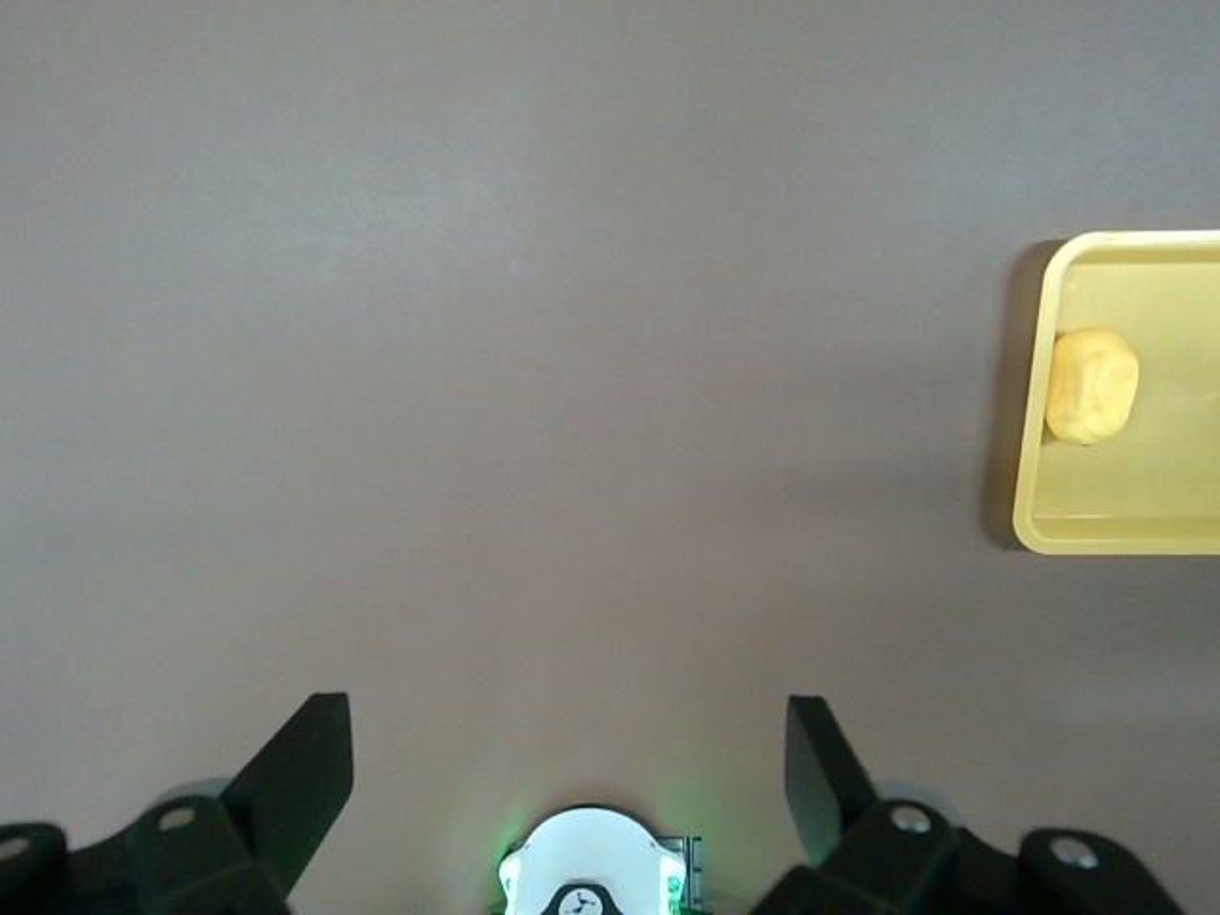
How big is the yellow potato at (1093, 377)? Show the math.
Physical size ≈ 8.7 cm
Edge pixels: (1085, 443), (1099, 331)
Size in pixels = √((1099 - 1085)² + (443 - 331)²) = 113 px
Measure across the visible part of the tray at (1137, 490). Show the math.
Physical size ≈ 25.8 cm
Edge pixels: (1117, 233), (1117, 551)
Size in pixels = 551 - 233 = 318 px
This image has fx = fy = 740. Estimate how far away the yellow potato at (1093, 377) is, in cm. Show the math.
Distance from the camera = focal length × physical size / size in pixels = 740 × 8.7 / 113 = 57.0 cm
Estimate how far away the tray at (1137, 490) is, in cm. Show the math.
Distance from the camera = focal length × physical size / size in pixels = 740 × 25.8 / 318 = 60.0 cm
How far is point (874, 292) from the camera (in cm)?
59.4
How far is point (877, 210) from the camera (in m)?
0.579
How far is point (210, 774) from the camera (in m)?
0.738
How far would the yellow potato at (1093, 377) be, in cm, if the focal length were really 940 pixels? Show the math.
Distance from the camera = focal length × physical size / size in pixels = 940 × 8.7 / 113 = 72.4 cm
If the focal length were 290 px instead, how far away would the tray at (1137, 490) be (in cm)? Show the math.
Distance from the camera = focal length × physical size / size in pixels = 290 × 25.8 / 318 = 23.5 cm
